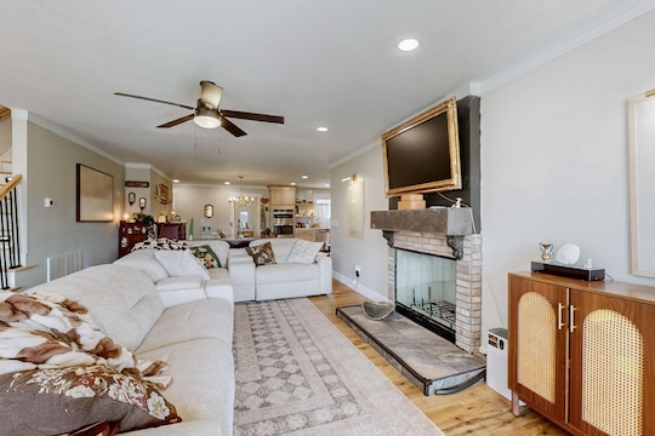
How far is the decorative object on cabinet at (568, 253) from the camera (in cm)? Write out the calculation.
Edges: (556, 254), (580, 254)
Actual size ≈ 14.4 cm
Apparent size = 580 − 556 = 24 px
Focal length ≈ 310 px
Depth = focal length × actual size / apparent size = 310 × 14.4 / 24 = 186.0 cm
